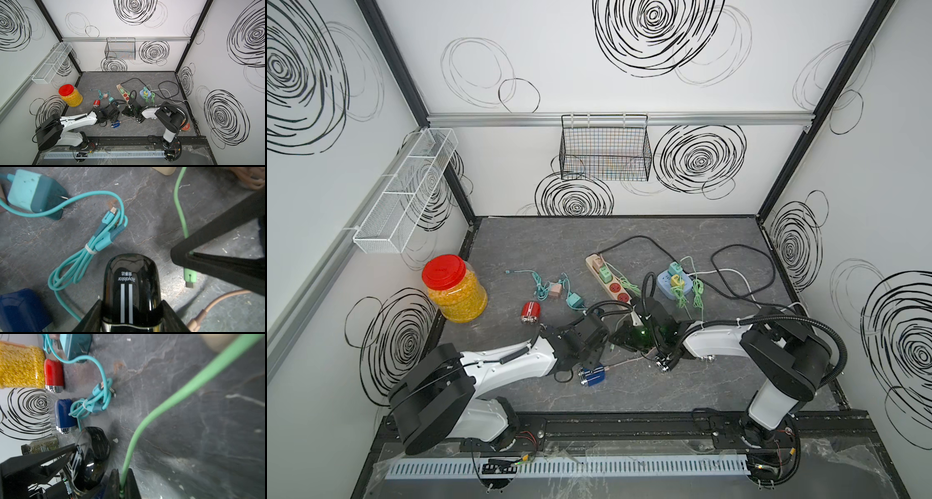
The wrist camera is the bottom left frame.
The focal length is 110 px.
| distant one of the spot at (179,496), the spot at (60,386) | spot at (60,386) |
| the spot at (178,344) depth (inches) | 2.9 |
| distance from camera to the spot at (104,449) (inches) | 4.5 |
